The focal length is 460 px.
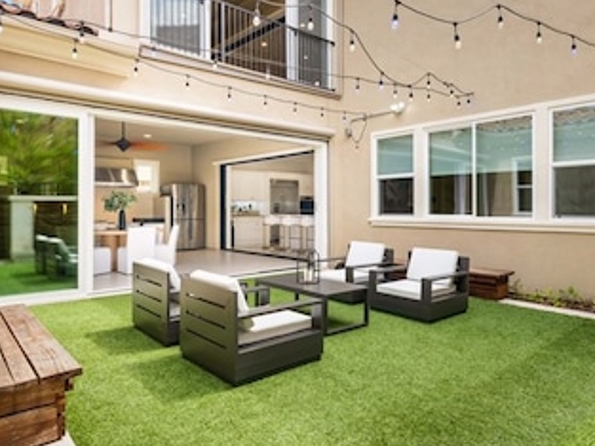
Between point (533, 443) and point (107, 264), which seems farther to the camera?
point (107, 264)

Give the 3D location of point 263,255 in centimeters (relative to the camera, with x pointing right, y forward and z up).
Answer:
(-82, 1210, -81)

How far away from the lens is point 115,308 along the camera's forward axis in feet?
19.7

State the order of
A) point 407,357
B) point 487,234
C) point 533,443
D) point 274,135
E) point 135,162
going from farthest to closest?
point 135,162
point 274,135
point 487,234
point 407,357
point 533,443

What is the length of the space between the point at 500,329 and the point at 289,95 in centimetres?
542

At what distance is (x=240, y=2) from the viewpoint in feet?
36.4

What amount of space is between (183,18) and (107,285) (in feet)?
14.0

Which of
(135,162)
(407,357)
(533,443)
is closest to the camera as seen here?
(533,443)

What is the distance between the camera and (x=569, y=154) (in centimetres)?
605

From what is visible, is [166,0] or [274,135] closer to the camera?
[166,0]

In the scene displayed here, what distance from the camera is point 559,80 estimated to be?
6.05 m

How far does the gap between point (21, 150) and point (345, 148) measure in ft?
18.0

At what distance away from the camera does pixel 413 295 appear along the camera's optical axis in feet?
17.9

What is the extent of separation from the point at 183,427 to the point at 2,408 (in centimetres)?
97

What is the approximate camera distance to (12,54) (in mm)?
5585

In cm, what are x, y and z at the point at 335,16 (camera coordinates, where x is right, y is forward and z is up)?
(81, 921, 422)

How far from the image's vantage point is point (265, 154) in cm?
1084

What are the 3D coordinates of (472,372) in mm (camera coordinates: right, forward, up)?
(1459, 3774, -1233)

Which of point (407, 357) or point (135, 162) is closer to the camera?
point (407, 357)

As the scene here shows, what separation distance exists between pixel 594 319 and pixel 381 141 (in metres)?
4.65

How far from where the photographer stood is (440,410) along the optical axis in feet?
10.2

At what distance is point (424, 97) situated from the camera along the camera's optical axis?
773 cm

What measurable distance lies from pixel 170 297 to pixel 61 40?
3.35 m
